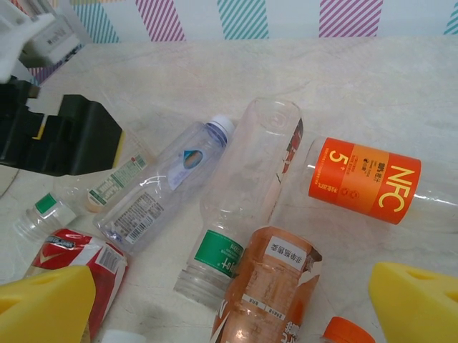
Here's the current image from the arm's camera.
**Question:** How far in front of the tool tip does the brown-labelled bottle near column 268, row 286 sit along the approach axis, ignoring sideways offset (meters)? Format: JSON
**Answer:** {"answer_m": 0.066}

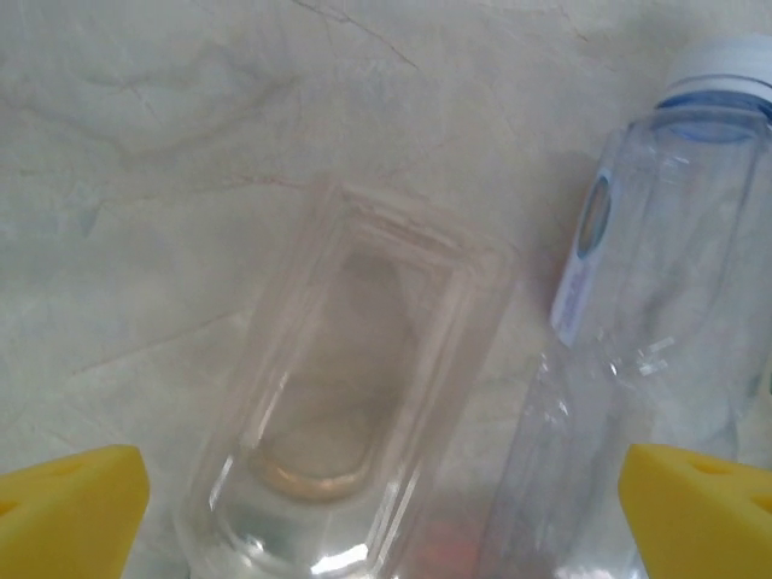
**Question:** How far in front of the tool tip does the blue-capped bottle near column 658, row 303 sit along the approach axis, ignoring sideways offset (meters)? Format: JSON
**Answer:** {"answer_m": 0.084}

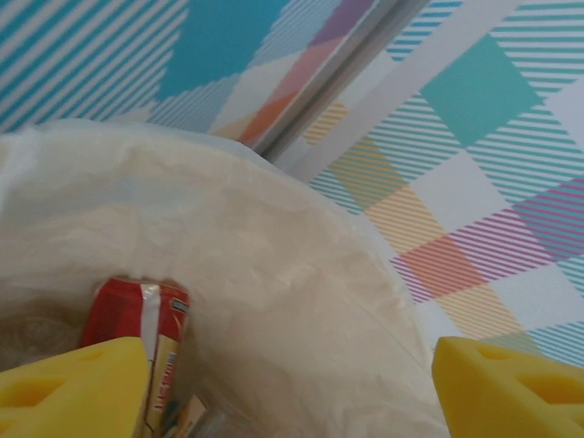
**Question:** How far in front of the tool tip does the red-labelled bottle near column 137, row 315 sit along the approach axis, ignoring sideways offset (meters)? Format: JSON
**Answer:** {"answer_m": 0.122}

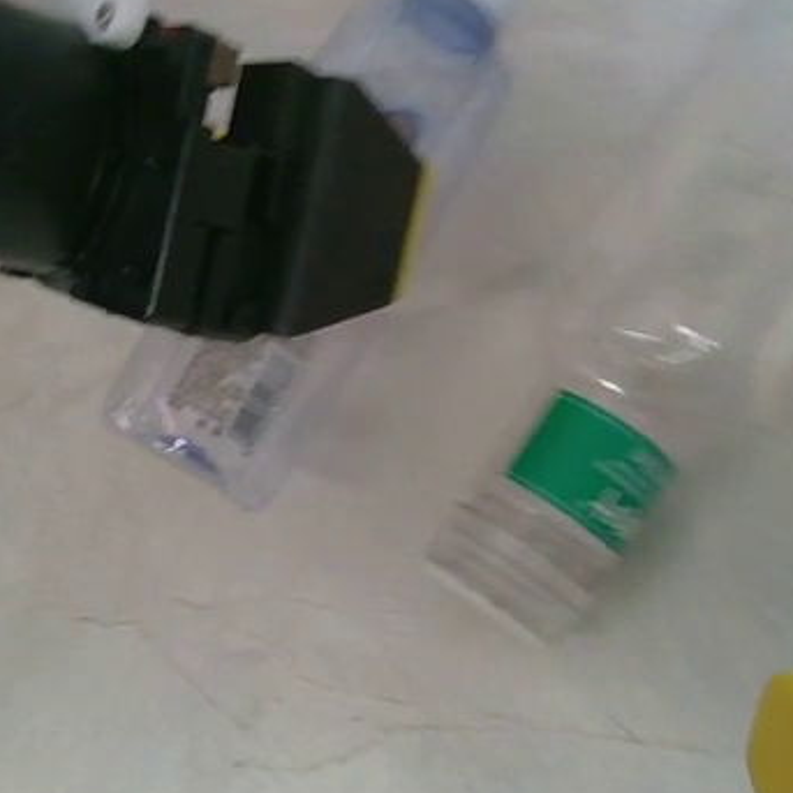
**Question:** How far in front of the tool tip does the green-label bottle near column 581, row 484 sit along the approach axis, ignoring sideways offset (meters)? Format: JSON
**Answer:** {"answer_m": 0.116}

